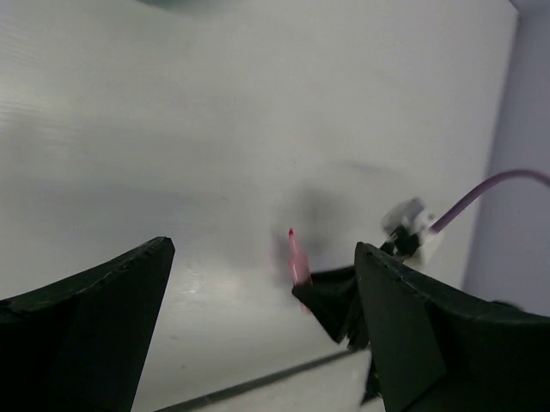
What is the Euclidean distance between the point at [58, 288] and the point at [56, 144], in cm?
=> 23.7
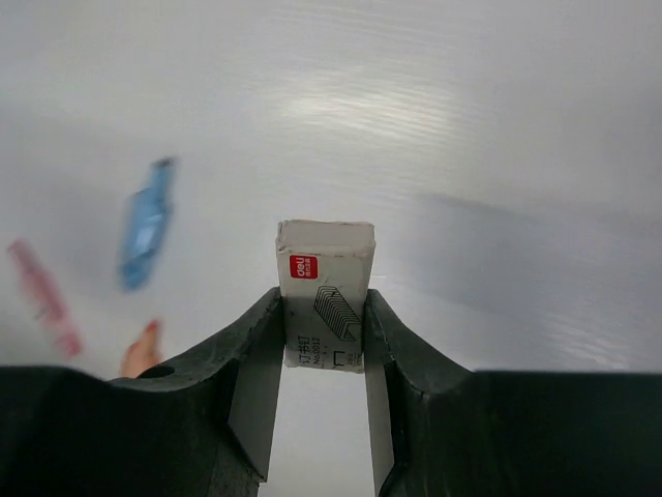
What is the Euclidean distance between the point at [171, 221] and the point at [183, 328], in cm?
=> 8.9
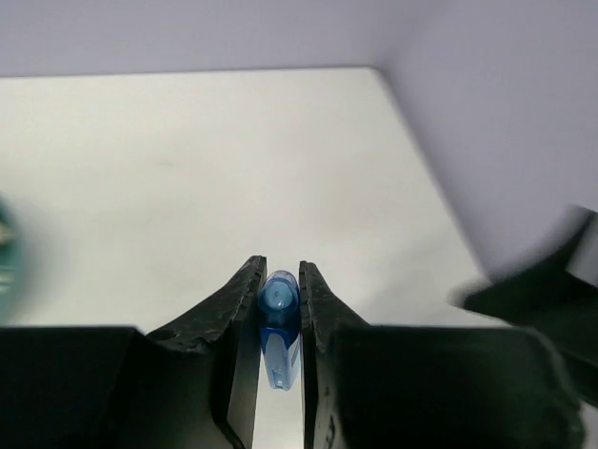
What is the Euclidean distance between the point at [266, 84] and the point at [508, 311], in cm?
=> 53.9
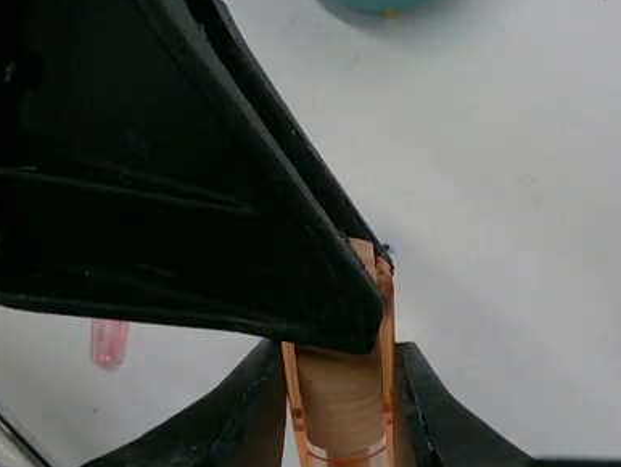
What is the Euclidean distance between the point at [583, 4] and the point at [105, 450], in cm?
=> 50.6
